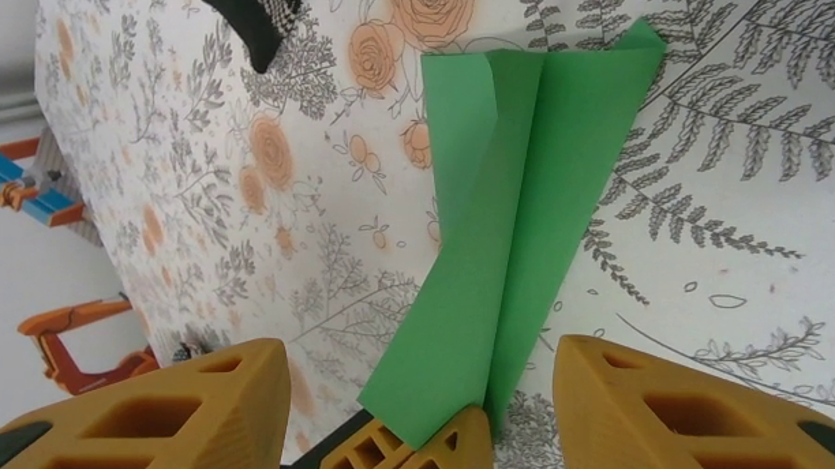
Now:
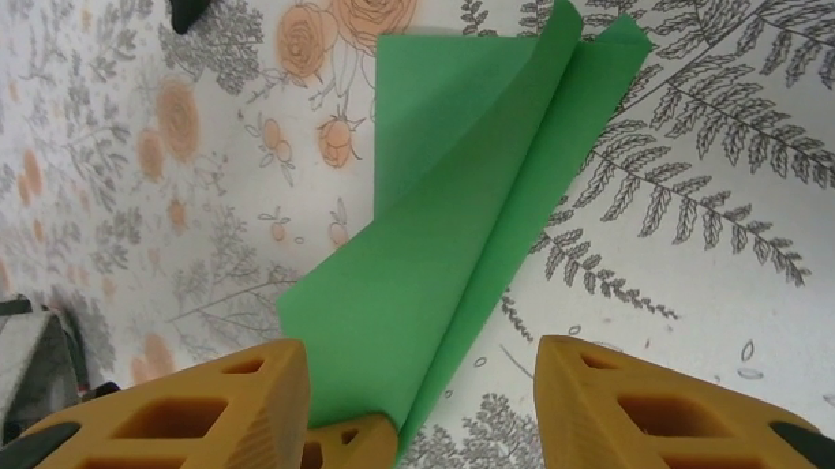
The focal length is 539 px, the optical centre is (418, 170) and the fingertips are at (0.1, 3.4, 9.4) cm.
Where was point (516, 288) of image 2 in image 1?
[622, 254]
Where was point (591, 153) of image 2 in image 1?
[673, 108]
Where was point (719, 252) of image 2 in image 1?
out of view
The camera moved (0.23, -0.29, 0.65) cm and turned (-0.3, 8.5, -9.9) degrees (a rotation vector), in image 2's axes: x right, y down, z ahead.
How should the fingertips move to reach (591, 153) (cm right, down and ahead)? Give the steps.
Same point in image 1: (673, 108)
Lens distortion: small
Without the rotation = (673, 108) rotated by (0.3, -8.5, 9.9) degrees = (588, 144)
Disparity in y = 144 - 153 = -9 px, too small to triangulate
Estimated depth ≈ 13.7 cm
Right of the camera = (x - centre x) × depth / focal length = (591 - 418) × 13.7 / 539 = 4.4 cm
Down from the camera = (y - centre y) × depth / focal length = (153 - 170) × 13.7 / 539 = -0.4 cm
Offset = (right, down, depth) - fingertips = (4.4, -0.4, 13.7) - (0.1, 3.4, 9.4) = (4.3, -3.8, 4.3) cm
Is that point where the fingertips would close? no
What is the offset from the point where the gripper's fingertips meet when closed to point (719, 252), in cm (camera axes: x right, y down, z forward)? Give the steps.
Same point in image 1: out of view, so can't triangulate
Estimated depth ≈ 12.2 cm
Right of the camera = (x - centre x) × depth / focal length = (719 - 418) × 12.2 / 539 = 6.8 cm
Down from the camera = (y - centre y) × depth / focal length = (252 - 170) × 12.2 / 539 = 1.9 cm
Offset = (right, down, depth) - fingertips = (6.8, 1.9, 12.2) - (0.1, 3.4, 9.4) = (6.7, -1.5, 2.8) cm
Is that point where the fingertips would close? no
